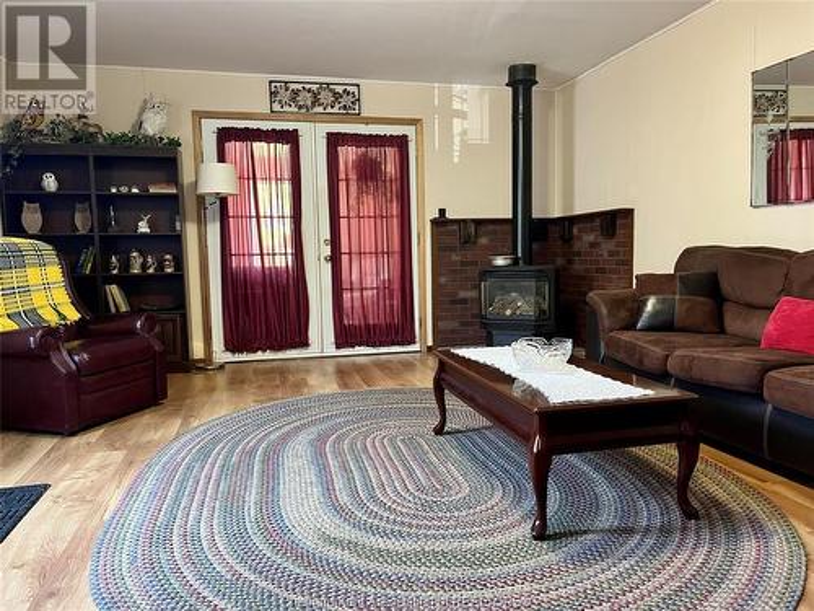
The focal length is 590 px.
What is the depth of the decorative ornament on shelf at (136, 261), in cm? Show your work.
Opposite edges: (135, 249), (135, 273)
Actual size ≈ 19.7 cm
Apparent size = 273 - 249 = 24 px
Distance = focal length · actual size / apparent size = 590 · 19.7 / 24 = 484.3 cm
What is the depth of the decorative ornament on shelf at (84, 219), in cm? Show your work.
Opposite edges: (81, 202), (83, 233)
Actual size ≈ 24.5 cm
Apparent size = √((83 - 81)² + (233 - 202)²) = 31 px
Distance = focal length · actual size / apparent size = 590 · 24.5 / 31 = 466.3 cm
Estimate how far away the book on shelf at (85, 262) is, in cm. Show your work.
Opposite edges: (90, 246), (84, 274)
Actual size ≈ 22.3 cm
Apparent size = √((90 - 84)² + (274 - 246)²) = 29 px
Distance = focal length · actual size / apparent size = 590 · 22.3 / 29 = 453.7 cm
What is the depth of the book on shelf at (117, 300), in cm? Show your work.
Opposite edges: (112, 283), (121, 312)
Actual size ≈ 23.3 cm
Apparent size = √((121 - 112)² + (312 - 283)²) = 30 px
Distance = focal length · actual size / apparent size = 590 · 23.3 / 30 = 458.2 cm
